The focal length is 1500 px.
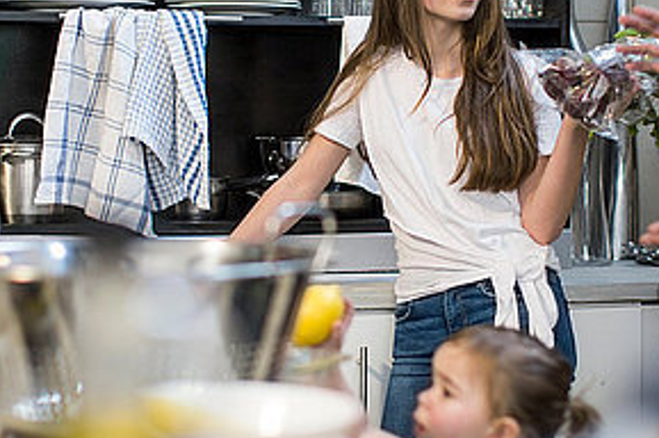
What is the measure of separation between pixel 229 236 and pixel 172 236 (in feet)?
0.41

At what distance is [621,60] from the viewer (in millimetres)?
2364

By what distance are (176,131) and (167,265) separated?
209 cm

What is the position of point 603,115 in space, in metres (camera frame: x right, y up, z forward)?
(0.44, 0.17, 2.43)

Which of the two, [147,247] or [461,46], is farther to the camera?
[461,46]

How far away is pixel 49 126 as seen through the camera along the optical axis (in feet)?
9.89

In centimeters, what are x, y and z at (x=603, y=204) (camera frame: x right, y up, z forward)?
(63, 3, 343)

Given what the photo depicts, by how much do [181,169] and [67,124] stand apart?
0.25 meters

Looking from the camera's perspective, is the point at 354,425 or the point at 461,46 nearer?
the point at 354,425

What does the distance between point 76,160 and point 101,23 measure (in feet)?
0.92

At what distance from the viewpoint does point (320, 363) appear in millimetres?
1420

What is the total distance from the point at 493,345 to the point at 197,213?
1.37 metres

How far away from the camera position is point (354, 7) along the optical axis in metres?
3.21

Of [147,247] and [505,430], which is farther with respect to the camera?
[505,430]

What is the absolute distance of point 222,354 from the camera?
3.60ft

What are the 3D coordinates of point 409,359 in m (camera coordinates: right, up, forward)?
(0.14, -0.25, 2.74)

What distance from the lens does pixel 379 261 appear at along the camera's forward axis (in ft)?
10.1

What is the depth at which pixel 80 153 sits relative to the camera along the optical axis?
9.98 feet

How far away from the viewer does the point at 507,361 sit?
1909 millimetres

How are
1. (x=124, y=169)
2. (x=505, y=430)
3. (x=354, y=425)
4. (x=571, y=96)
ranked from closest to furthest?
(x=354, y=425) < (x=505, y=430) < (x=571, y=96) < (x=124, y=169)

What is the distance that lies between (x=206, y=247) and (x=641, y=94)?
1541mm

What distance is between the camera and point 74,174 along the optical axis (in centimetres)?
303

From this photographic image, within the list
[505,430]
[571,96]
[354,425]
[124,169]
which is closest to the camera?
[354,425]
